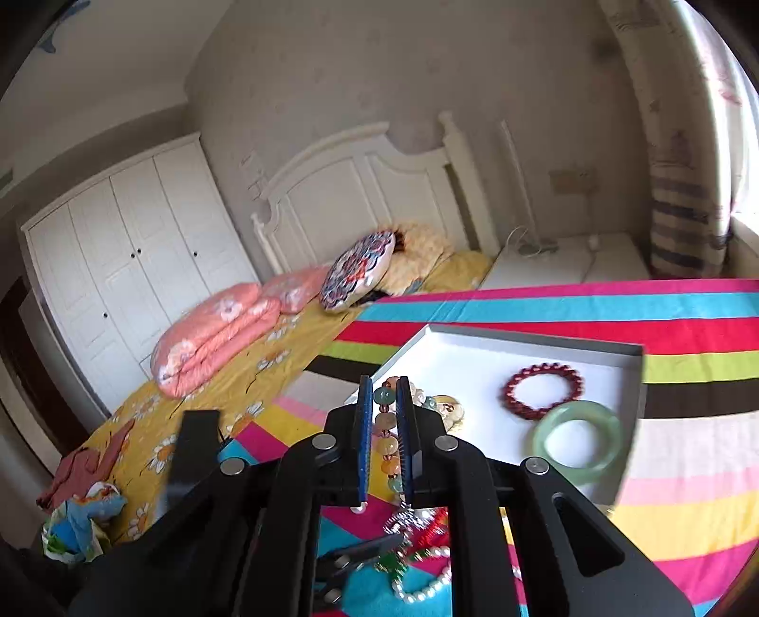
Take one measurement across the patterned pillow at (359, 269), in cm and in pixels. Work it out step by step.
True span: about 34.9 cm
Edge pixels: (320, 300), (395, 241)
Span in the image = sqrt((395 - 320)^2 + (300 - 241)^2) = 95 px
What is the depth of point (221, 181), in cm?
194.9
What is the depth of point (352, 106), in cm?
107.0
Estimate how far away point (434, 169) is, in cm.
102.3
